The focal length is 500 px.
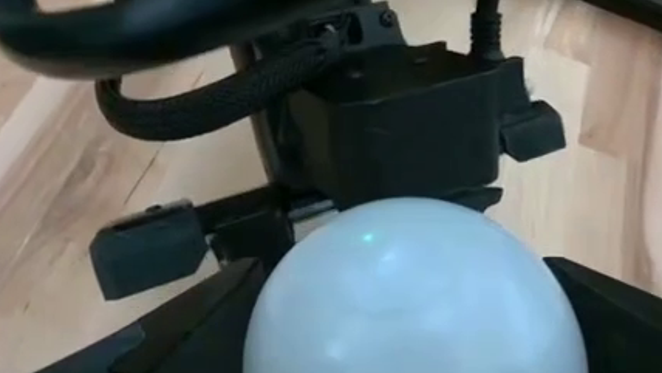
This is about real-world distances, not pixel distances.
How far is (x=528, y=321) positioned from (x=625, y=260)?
233 millimetres

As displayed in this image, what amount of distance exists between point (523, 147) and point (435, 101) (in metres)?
0.082

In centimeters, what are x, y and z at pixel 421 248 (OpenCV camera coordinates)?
(1.6, 1.1, 9.0)

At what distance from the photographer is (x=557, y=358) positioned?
0.276 ft

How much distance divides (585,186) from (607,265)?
4.8 centimetres

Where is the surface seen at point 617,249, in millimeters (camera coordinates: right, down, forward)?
(165, 36, 278)

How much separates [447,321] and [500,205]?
211 mm

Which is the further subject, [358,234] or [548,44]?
[548,44]

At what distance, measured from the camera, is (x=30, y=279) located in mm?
237

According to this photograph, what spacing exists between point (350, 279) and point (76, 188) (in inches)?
8.40

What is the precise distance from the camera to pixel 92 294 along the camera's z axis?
238 millimetres

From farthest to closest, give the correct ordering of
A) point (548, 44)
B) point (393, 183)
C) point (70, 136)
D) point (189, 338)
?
point (548, 44) > point (70, 136) > point (393, 183) > point (189, 338)

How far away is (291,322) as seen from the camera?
8.9cm

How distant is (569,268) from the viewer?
0.096 m

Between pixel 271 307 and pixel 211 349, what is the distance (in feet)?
0.059

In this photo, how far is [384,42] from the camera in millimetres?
157

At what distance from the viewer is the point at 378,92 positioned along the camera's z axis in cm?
13.0

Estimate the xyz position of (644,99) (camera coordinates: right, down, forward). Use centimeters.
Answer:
(20.8, -5.7, 32.1)

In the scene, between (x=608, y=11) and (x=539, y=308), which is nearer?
(x=539, y=308)

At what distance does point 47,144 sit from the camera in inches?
10.35

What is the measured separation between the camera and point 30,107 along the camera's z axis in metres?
0.270

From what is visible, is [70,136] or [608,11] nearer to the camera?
[70,136]

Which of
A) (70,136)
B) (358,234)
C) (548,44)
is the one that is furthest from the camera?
(548,44)
